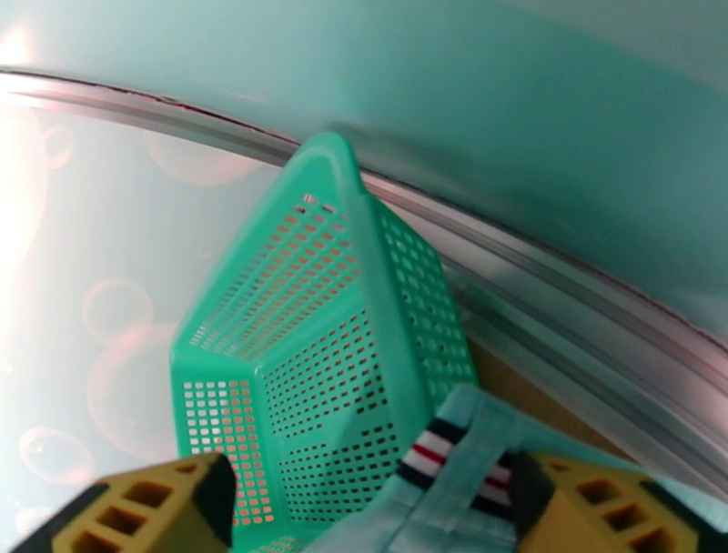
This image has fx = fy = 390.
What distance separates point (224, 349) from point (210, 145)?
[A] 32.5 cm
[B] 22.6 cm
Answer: [B]
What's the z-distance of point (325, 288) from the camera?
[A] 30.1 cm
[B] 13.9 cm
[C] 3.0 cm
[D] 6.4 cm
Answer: [A]
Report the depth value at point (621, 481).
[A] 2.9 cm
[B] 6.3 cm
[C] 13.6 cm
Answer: [B]
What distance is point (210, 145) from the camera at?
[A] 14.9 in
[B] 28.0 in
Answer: [A]
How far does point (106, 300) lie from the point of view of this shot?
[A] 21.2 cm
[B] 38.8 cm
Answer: [B]
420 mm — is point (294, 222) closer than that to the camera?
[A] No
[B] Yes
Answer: [B]
